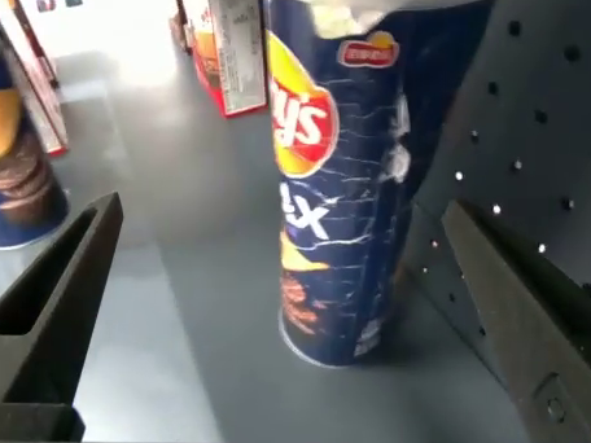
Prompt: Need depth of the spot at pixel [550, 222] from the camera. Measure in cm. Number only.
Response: 18.5

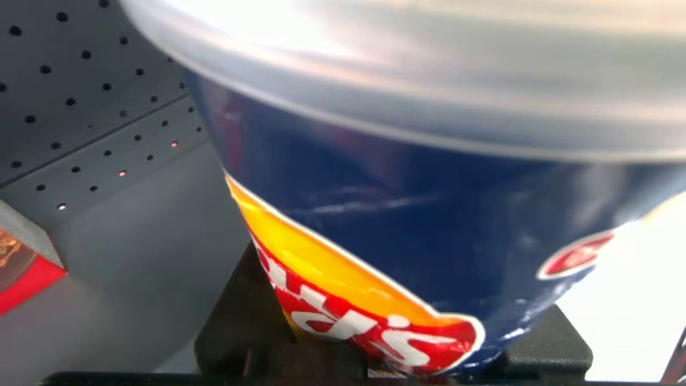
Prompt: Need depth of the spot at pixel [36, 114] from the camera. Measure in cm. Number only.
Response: 20.7

